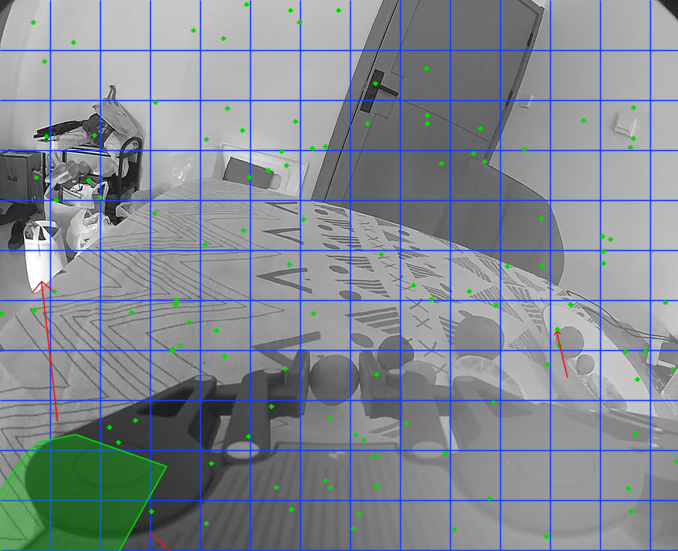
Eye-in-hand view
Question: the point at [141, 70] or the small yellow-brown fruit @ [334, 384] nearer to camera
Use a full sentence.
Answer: Depth-wise, of the point at [141, 70] and the small yellow-brown fruit @ [334, 384], the nearer is the small yellow-brown fruit @ [334, 384].

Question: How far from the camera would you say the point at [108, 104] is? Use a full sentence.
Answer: The point at [108, 104] has a depth from the camera of 111.2 centimetres.

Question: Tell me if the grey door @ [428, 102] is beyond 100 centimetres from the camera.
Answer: yes

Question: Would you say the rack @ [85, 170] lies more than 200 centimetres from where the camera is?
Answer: no

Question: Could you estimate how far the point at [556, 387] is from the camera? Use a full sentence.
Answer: The camera sees the point at [556, 387] at a depth of 23.5 centimetres.

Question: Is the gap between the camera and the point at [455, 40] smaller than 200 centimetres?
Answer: yes

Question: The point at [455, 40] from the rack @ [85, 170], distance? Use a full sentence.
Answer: The estimated distance from the rack @ [85, 170] to the point at [455, 40] is 205.5 centimetres.

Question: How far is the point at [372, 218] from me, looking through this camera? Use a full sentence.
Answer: From where the picture was taken, the point at [372, 218] is about 45.7 centimetres away.

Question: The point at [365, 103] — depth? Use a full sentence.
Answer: The camera is separated from the point at [365, 103] by 138.2 centimetres.

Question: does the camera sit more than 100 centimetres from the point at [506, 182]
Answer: no

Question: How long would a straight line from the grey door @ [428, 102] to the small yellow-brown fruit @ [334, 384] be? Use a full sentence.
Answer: As the crow flies, the grey door @ [428, 102] to the small yellow-brown fruit @ [334, 384] is 166.9 centimetres.

